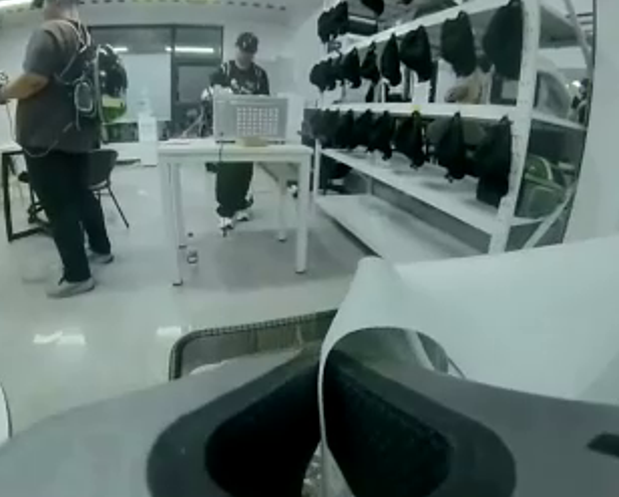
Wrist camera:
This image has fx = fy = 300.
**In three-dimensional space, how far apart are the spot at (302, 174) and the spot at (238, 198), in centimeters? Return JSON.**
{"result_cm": 109.3}

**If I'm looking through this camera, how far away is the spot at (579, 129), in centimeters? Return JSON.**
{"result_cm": 95.5}

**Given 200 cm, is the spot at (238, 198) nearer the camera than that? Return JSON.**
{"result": false}

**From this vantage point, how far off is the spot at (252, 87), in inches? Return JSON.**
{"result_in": 85.1}

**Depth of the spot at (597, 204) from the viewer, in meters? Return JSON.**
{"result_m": 0.951}

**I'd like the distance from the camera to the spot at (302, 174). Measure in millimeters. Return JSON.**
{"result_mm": 1632}

